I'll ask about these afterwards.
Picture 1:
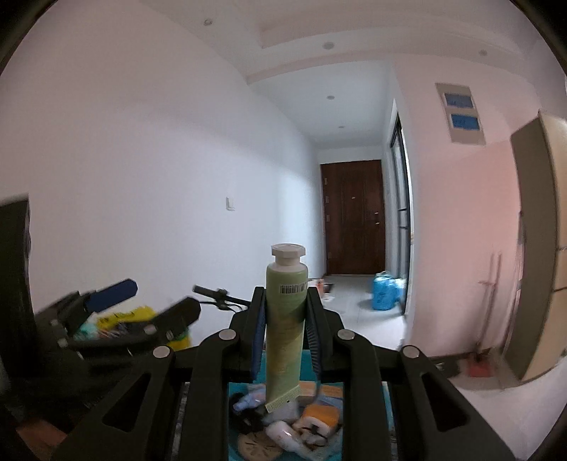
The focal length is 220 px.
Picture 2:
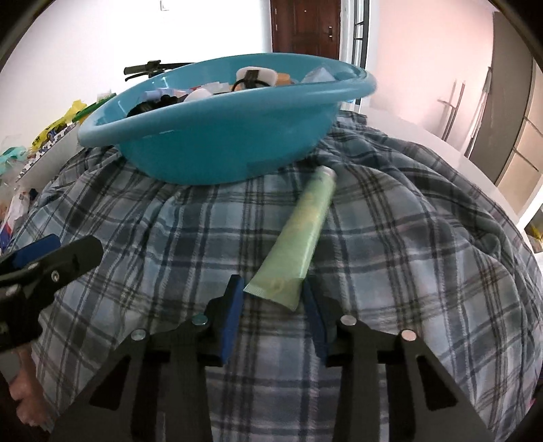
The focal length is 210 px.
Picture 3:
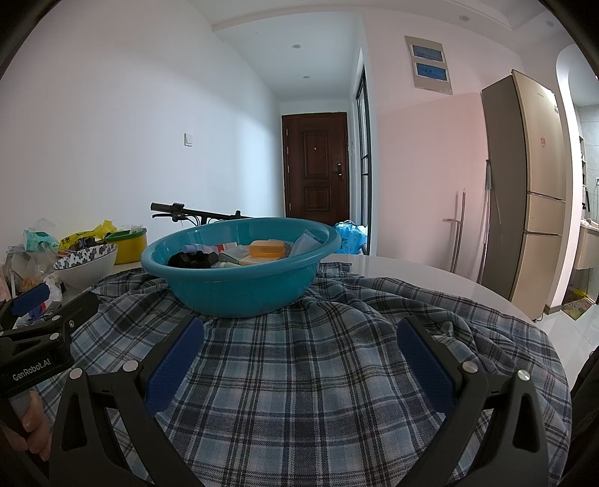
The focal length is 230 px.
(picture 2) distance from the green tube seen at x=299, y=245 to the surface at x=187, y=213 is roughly 9.7 cm
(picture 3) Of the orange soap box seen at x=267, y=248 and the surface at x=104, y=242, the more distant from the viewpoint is the surface at x=104, y=242.
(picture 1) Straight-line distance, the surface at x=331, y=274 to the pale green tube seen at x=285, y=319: 423.4 cm.
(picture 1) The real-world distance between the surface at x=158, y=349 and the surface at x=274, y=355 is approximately 6.7 cm.
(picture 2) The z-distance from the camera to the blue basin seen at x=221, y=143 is 12.8 cm.
